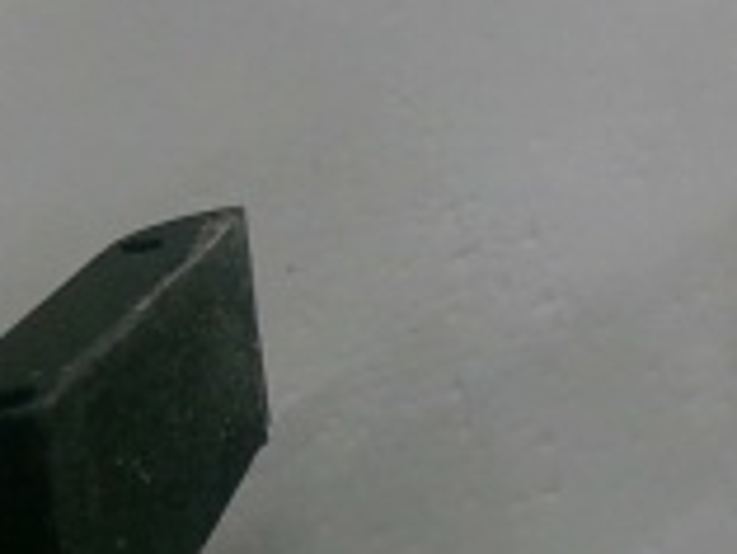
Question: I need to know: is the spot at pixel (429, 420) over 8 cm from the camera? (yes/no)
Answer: Yes

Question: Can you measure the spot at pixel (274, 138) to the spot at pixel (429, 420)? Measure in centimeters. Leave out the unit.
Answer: 4.4

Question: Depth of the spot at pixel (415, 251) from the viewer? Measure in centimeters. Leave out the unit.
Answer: 13.6

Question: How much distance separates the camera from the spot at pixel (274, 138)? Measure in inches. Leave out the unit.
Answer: 5.6

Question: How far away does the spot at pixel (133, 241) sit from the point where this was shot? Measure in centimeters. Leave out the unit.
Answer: 9.8

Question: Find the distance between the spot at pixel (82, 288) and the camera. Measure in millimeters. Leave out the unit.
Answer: 89

